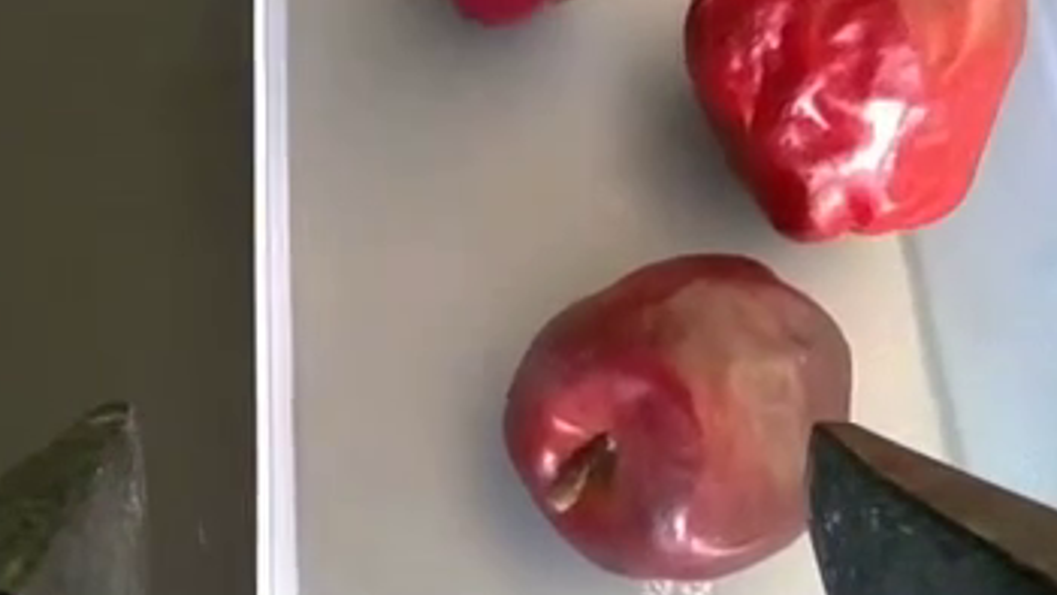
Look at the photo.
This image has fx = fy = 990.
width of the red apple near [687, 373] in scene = 7.4 cm
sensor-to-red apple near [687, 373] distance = 19.1 cm
